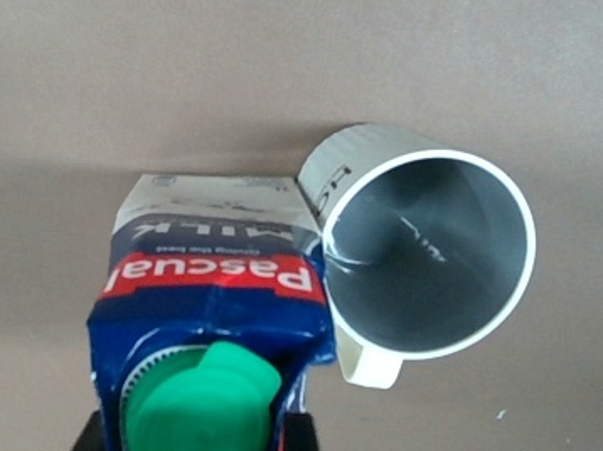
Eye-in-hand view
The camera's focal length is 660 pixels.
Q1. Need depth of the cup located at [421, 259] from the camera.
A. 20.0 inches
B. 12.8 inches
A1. B

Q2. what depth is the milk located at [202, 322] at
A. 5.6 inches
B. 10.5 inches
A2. A

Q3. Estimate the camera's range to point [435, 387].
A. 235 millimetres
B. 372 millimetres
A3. B

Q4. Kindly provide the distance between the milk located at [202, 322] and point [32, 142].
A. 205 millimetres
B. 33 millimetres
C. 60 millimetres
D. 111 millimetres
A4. A

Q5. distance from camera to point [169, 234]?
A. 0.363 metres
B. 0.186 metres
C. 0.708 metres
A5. B

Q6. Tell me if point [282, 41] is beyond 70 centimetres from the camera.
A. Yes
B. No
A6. B

